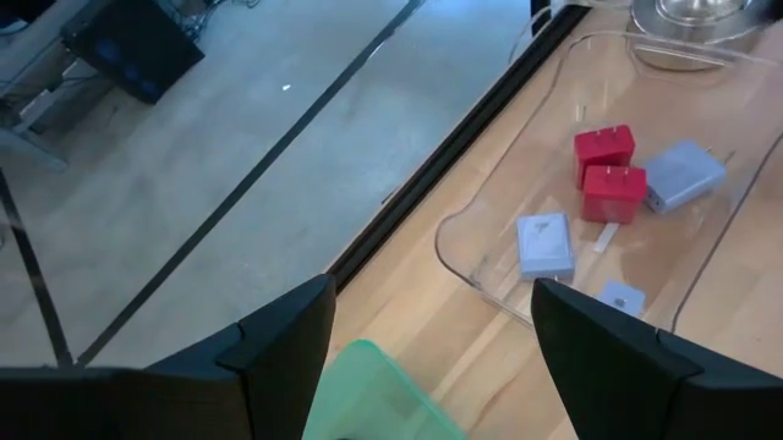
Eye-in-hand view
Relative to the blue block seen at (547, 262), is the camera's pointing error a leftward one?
yes
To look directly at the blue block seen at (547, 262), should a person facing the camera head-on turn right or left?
left
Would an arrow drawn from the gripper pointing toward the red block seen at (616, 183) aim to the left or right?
right
